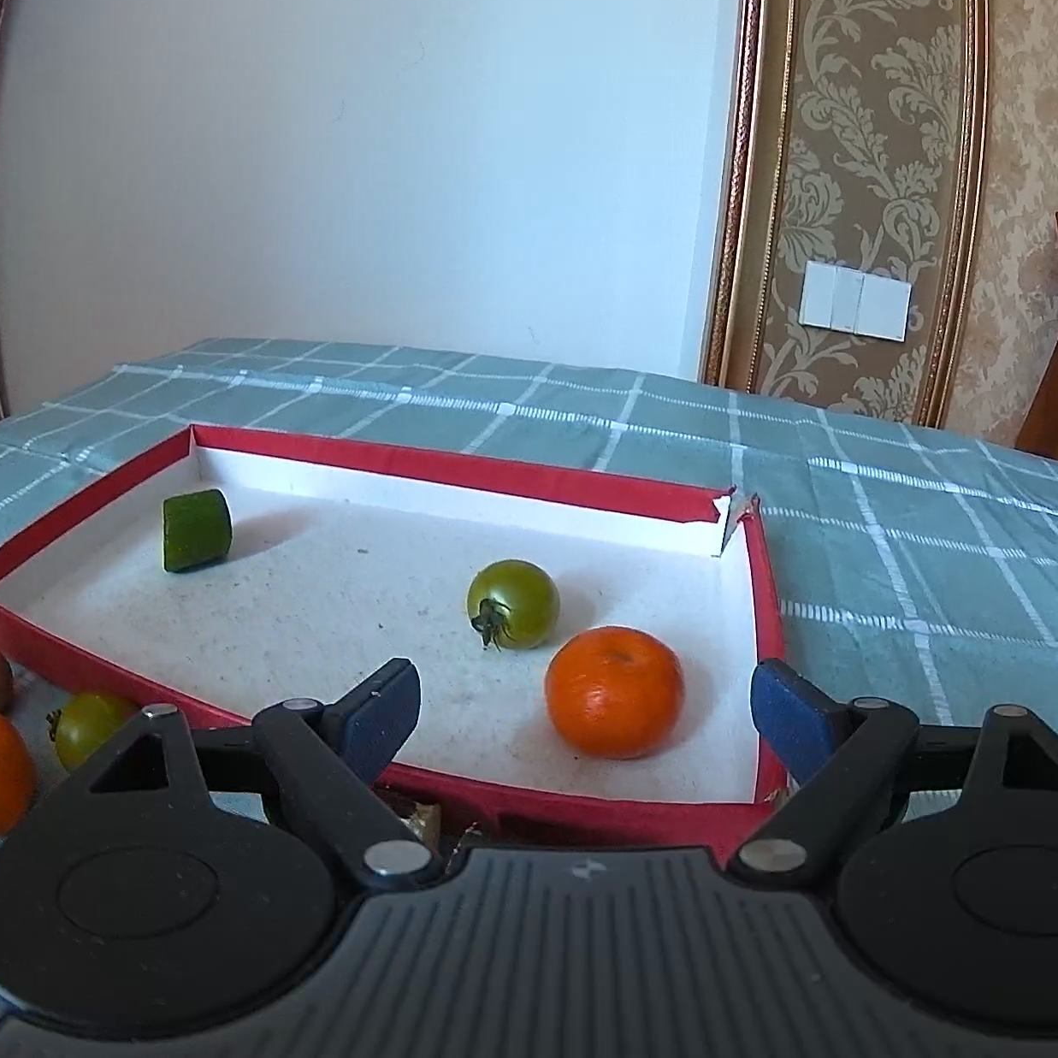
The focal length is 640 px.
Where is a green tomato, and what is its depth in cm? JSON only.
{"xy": [514, 600], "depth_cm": 22.5}
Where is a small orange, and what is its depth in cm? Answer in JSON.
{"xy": [614, 685], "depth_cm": 18.2}
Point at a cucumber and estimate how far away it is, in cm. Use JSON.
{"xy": [196, 519], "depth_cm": 24.2}
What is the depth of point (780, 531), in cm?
34.8
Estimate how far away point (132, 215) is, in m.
0.712
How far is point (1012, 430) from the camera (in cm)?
95.5
